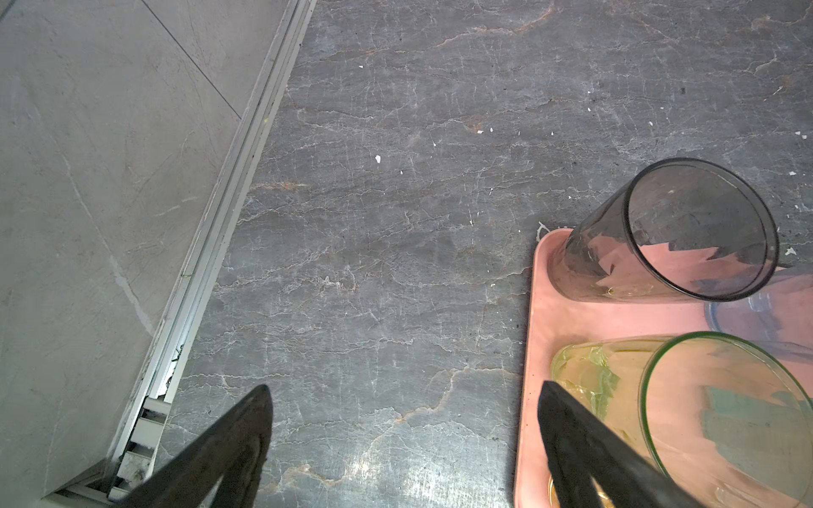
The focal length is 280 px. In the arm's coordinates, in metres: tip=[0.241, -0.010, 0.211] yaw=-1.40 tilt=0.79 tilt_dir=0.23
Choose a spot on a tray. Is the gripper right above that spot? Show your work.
Tray: pixel (565, 321)
Going straight down, the gripper lands at: (415, 364)
Error right in the picture ≈ 0.152 m
Error up in the picture ≈ 0.037 m
Picture right, in the arm's axes = (cos(yaw), sin(yaw)) = (cos(-1.40), sin(-1.40)) = (0.170, -0.985)
Picture up, in the arm's axes = (-sin(yaw), cos(yaw)) = (0.985, 0.170)
Move = error right × picture right + error up × picture up = 0.152 × (0.170, -0.985) + 0.037 × (0.985, 0.170) = (0.062, -0.143) m
New position = tip + move = (0.241, -0.010) + (0.062, -0.143) = (0.303, -0.153) m
Length of the move = √(0.062² + (-0.143)²) = 0.156 m
Lined up (within 0.02 m)? 0.156 ≥ 0.02, so no
